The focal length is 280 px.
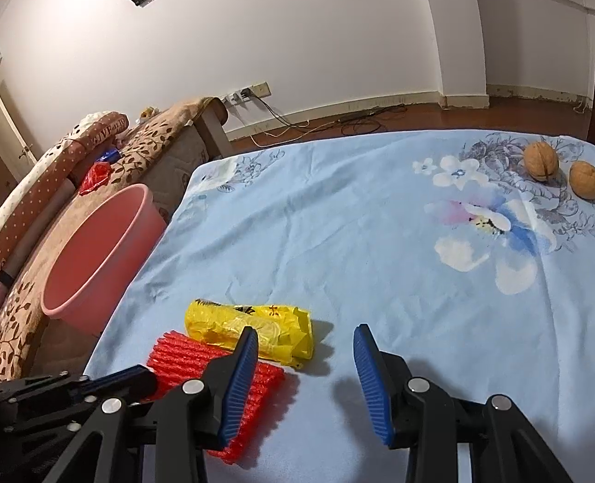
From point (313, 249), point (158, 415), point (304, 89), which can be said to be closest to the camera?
point (158, 415)

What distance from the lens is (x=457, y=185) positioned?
211 mm

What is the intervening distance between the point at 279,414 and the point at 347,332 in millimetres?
63

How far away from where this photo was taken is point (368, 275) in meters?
0.184

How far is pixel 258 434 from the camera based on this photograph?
13.2 centimetres

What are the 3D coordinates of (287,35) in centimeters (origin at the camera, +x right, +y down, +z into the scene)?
(-6.9, -115.8, 128.6)

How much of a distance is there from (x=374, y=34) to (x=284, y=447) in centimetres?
170.4

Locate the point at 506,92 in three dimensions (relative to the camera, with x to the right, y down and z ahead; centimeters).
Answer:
(132.1, -100.0, 126.9)

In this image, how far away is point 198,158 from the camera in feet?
2.842

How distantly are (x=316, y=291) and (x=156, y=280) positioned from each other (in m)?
0.157

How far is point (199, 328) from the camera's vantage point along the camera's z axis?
0.571ft

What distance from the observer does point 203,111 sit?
862 mm

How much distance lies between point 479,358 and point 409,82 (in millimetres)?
1688

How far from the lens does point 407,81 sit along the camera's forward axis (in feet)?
4.491

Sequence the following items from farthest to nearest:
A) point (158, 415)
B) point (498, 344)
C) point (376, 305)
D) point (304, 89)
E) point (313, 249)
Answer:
point (304, 89) > point (313, 249) > point (376, 305) > point (498, 344) > point (158, 415)

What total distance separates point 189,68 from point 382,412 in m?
1.952

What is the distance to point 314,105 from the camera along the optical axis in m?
1.594

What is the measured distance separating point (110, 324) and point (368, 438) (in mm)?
238

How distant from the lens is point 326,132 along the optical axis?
4.810 feet

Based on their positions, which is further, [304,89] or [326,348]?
[304,89]

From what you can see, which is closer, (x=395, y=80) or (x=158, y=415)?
(x=158, y=415)

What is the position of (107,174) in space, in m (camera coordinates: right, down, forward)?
(-0.464, -0.171, 0.570)
